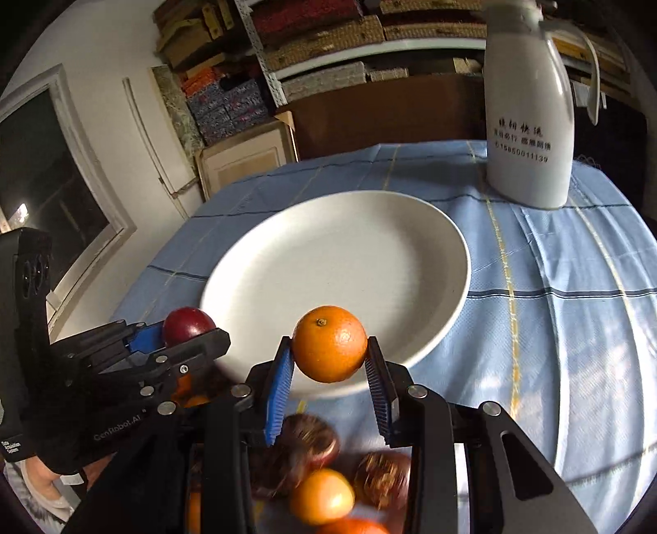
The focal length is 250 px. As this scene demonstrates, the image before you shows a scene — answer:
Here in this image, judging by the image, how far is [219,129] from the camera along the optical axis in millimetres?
1202

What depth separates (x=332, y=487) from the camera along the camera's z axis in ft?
0.339

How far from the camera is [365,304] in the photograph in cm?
22.0

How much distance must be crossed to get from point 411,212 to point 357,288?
108 mm

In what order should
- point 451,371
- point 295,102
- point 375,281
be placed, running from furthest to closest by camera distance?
point 295,102
point 375,281
point 451,371

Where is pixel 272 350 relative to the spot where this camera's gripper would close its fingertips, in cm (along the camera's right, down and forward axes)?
(-5.0, 2.3, 7.5)

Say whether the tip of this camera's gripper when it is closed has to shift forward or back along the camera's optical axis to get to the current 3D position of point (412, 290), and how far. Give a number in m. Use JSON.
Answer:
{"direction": "forward", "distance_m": 0.084}

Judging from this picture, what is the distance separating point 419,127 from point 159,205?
53.62 inches

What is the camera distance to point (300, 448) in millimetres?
112

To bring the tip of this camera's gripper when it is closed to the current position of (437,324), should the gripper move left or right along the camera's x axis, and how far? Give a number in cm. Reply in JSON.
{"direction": "right", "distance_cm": 7.0}

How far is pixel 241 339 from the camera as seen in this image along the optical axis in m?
0.215

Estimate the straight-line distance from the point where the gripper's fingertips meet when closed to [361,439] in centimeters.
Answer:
7.4

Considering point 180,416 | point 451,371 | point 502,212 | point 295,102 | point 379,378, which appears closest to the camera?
point 180,416

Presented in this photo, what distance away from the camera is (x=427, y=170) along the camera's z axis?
0.381 meters

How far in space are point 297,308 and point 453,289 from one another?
14.1 cm

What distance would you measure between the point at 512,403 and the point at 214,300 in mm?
276

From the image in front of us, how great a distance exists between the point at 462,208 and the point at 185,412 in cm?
33.4

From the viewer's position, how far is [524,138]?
7.88 inches

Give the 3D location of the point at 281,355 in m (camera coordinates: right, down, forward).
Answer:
(-0.020, 0.031, 0.100)

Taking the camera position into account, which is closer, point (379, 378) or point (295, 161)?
point (379, 378)

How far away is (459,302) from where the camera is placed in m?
0.154

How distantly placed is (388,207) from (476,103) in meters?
0.925

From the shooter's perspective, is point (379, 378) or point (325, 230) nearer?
point (379, 378)

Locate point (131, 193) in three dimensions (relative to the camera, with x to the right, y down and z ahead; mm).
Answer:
(-1030, -447, 952)

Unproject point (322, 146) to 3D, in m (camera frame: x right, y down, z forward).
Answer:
(-0.035, -0.621, 1.065)

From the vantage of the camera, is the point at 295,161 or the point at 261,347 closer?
the point at 261,347

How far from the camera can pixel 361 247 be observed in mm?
274
